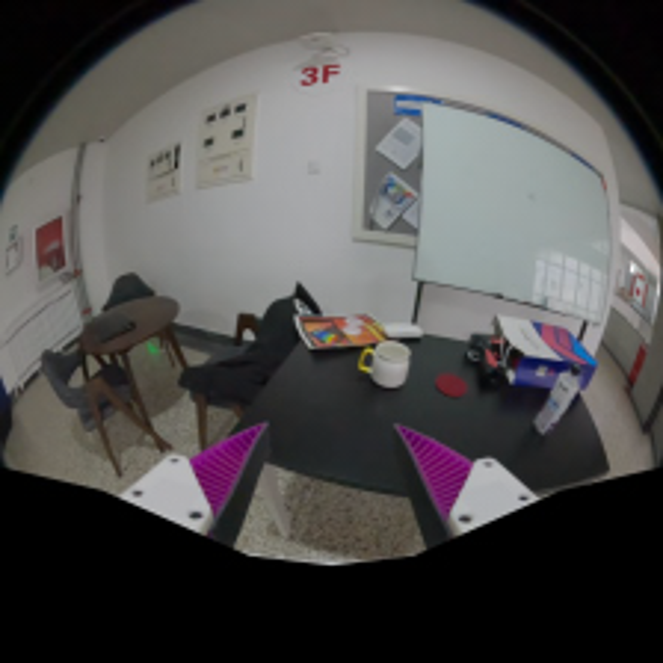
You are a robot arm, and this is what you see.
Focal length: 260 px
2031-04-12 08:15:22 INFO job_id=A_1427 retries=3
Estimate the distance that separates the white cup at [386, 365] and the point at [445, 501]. About 51.2 cm apart.
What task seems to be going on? Possibly putting the cup on the coaster
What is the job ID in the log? A_1427
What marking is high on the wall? The wall is marked "3F" in red.
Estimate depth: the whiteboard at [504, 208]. The whiteboard at [504, 208] sits about 84.8 cm away.
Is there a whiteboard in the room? Yes, there is.
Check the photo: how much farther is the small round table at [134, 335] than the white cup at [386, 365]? 37.8 cm behind.
